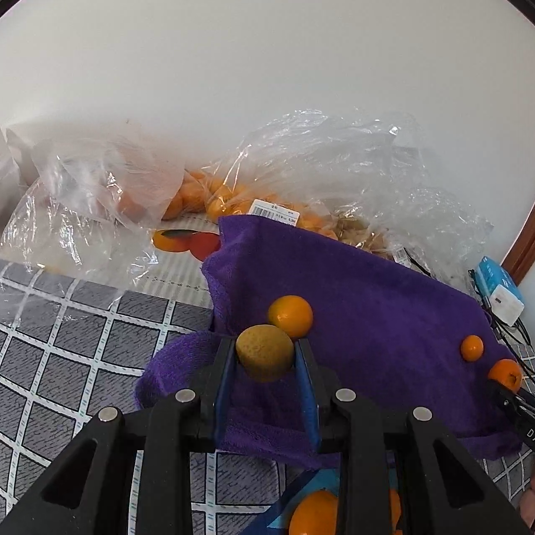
Question: Jaw opening for the dull yellow-brown fruit at (264, 350)? Use centimetres. Answer in JSON.
Answer: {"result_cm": 2.4}

Question: Measure the purple towel at (390, 329) to the smaller orange at (472, 348), straight line. Use centimetres. Answer in JSON.
Answer: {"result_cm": 11.4}

